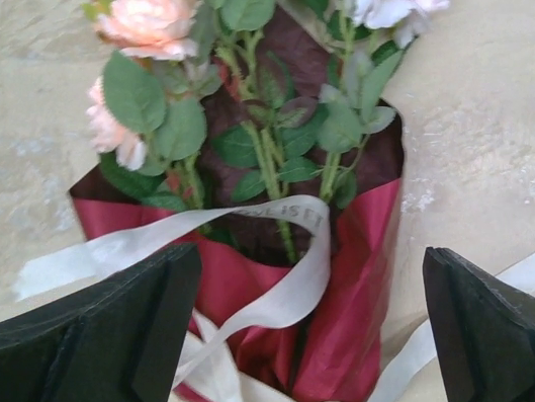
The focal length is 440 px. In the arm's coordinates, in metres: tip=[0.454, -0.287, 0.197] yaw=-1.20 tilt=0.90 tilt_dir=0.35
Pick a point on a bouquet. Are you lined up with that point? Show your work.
Bouquet: pixel (306, 124)
Going straight down, the gripper lands at: (314, 235)
Offset right in the picture ≈ -0.006 m
Offset up in the picture ≈ 0.075 m
Picture right, in the arm's axes = (cos(yaw), sin(yaw)) = (cos(-1.20), sin(-1.20)) = (0.362, -0.932)
Picture up, in the arm's axes = (-sin(yaw), cos(yaw)) = (0.932, 0.362)
Move = offset right × picture right + offset up × picture up = -0.006 × (0.362, -0.932) + 0.075 × (0.932, 0.362) = (0.068, 0.033) m
Goal = tip + move = (0.454, -0.287) + (0.068, 0.033) = (0.522, -0.254) m
Length of the move = √(0.068² + 0.033²) = 0.076 m
Lined up (within 0.02 m)? 0.076 ≥ 0.02, so no
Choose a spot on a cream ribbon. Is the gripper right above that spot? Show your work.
Cream ribbon: pixel (110, 253)
Going straight down, the gripper lands at: (314, 235)
Offset right in the picture ≈ -0.122 m
Offset up in the picture ≈ -0.011 m
Picture right, in the arm's axes = (cos(yaw), sin(yaw)) = (cos(-1.20), sin(-1.20)) = (0.362, -0.932)
Picture up, in the arm's axes = (-sin(yaw), cos(yaw)) = (0.932, 0.362)
Move = offset right × picture right + offset up × picture up = -0.122 × (0.362, -0.932) + (-0.011) × (0.932, 0.362) = (-0.054, 0.110) m
Goal = tip + move = (0.454, -0.287) + (-0.054, 0.110) = (0.400, -0.177) m
Length of the move = √((-0.054)² + 0.110²) = 0.123 m
Lined up (within 0.02 m)? 0.123 ≥ 0.02, so no
